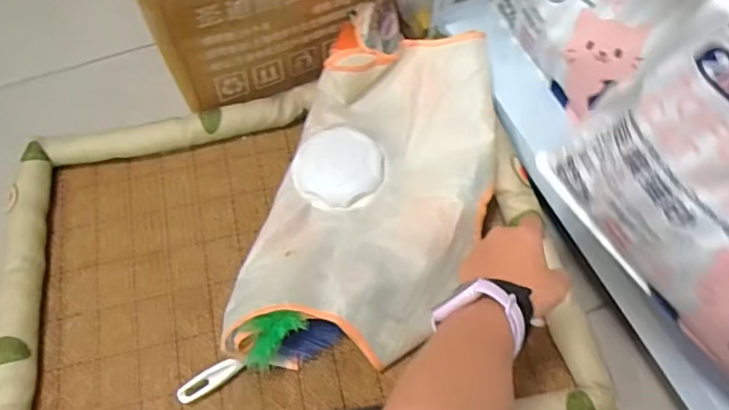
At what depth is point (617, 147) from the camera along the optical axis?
1.312 ft

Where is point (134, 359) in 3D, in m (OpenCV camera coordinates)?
(-0.244, 0.164, 0.588)

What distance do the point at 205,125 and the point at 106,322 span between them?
262 millimetres

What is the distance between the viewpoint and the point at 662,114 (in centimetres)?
35.3

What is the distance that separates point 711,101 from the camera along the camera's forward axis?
32.4cm

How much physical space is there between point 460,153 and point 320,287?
0.215 metres

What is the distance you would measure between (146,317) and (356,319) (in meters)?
0.239

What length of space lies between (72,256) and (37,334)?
3.77 inches

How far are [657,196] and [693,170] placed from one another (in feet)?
0.116

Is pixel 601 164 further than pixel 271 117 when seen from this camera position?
No

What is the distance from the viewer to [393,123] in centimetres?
64.8

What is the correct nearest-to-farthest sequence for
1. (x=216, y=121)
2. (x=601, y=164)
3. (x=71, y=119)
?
(x=601, y=164) < (x=216, y=121) < (x=71, y=119)

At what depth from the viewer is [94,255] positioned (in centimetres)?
64.8

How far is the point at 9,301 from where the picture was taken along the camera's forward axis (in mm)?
586

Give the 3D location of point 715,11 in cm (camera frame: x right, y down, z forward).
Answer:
(18.9, -10.4, 29.9)

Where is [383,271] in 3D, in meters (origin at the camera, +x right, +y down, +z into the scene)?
(0.020, 0.069, 0.571)

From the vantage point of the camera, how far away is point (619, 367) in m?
0.581

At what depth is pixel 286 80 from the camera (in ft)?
2.474

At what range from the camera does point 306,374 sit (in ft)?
1.902

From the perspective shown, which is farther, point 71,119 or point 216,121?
point 71,119

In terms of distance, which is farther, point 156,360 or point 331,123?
point 331,123

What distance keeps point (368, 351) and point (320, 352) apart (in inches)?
2.30

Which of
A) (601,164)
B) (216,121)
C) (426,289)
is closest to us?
(601,164)
